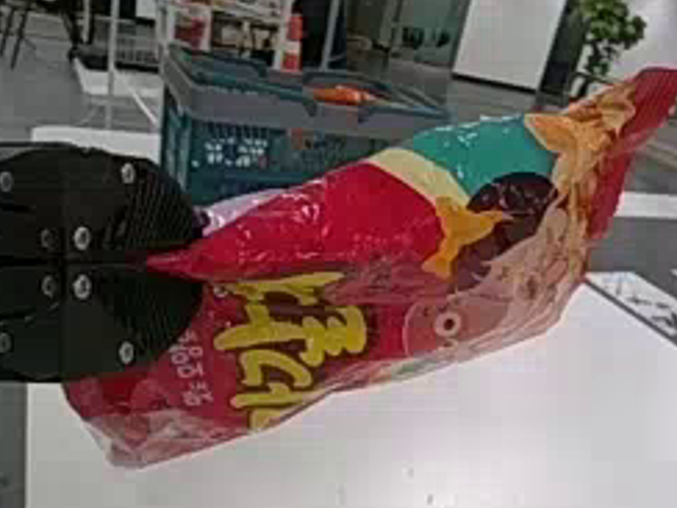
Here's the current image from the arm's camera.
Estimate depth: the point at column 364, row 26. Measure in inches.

365.0 inches

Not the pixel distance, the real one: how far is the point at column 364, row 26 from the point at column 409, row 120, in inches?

362.8 inches

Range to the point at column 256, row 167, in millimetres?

657 millimetres

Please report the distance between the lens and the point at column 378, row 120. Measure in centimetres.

67.2 centimetres

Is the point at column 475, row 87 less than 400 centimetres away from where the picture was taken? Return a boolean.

false

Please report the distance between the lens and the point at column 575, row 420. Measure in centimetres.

46.0 centimetres

